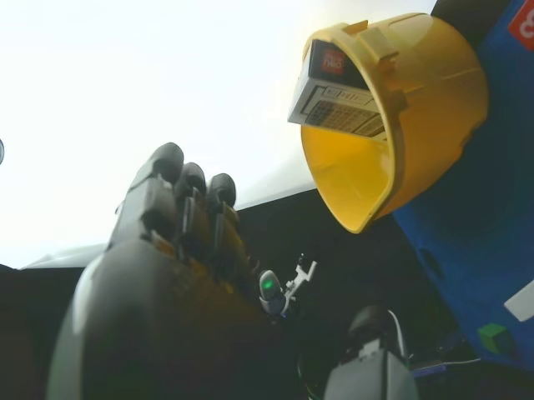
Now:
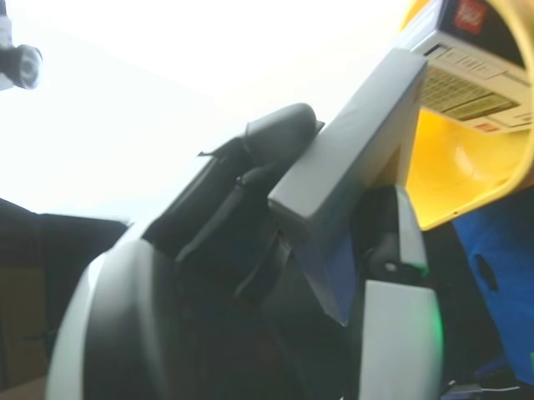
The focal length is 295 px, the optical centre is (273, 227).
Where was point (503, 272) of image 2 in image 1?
[443, 260]
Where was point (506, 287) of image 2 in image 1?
[449, 273]
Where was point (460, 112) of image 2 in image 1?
[365, 130]
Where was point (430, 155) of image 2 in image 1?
[359, 168]
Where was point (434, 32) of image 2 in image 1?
[308, 78]
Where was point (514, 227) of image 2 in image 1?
[439, 219]
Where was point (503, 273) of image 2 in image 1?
[443, 261]
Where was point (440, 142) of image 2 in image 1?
[365, 156]
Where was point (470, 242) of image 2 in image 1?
[414, 238]
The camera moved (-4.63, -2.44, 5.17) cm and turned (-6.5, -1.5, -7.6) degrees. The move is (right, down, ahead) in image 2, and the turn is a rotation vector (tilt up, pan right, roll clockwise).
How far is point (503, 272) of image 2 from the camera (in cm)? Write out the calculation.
In image 1: (443, 260)
Lens distortion: too large to triangulate
Depth by eye ≈ 36.6 cm
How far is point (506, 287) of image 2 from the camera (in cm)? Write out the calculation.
In image 1: (449, 273)
Lens distortion: too large to triangulate
Depth by eye ≈ 37.1 cm
